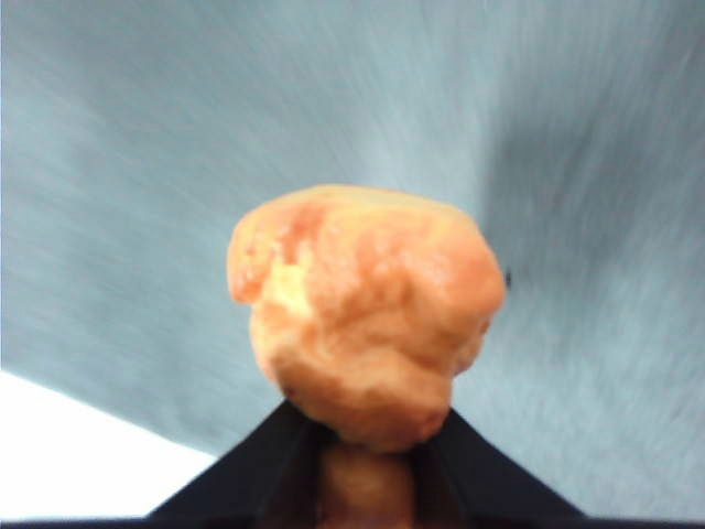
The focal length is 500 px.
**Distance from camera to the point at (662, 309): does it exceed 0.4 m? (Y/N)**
N.

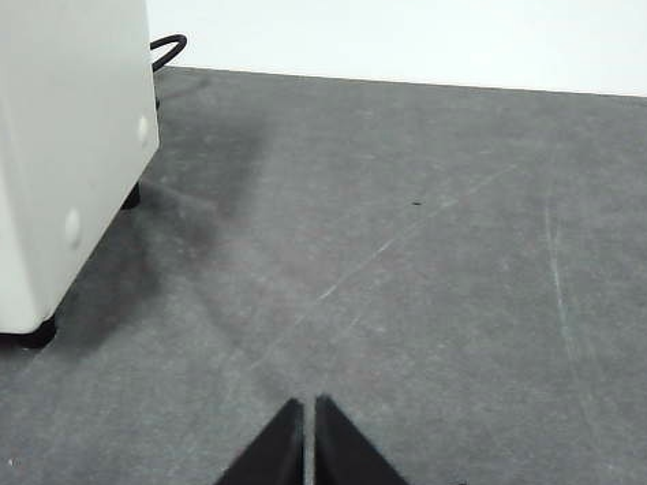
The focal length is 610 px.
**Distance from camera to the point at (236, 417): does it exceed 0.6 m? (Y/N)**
N.

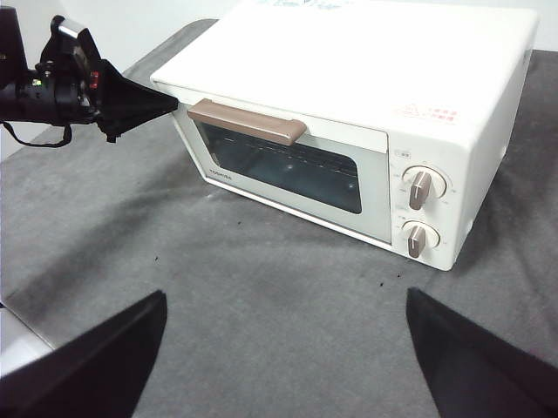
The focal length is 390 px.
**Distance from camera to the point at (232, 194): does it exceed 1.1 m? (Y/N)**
N.

